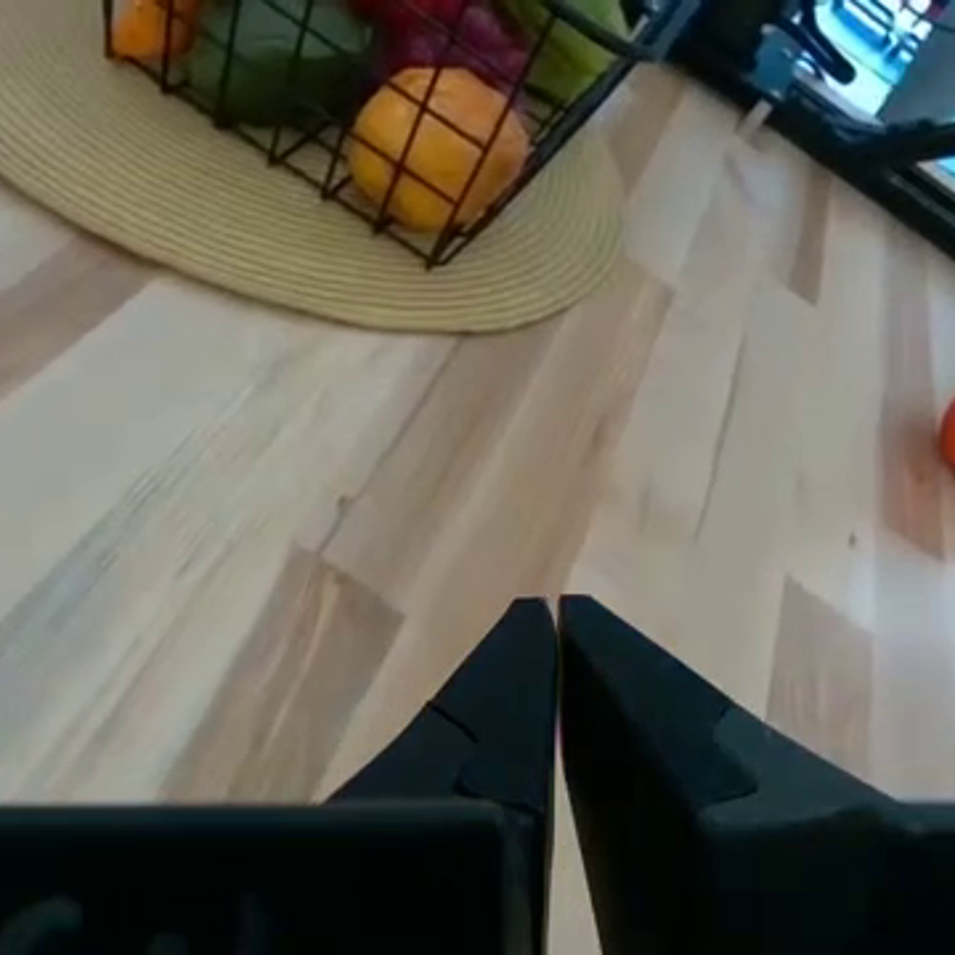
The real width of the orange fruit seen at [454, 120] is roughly seven centimetres.
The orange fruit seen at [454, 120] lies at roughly thirty-four centimetres from the camera.
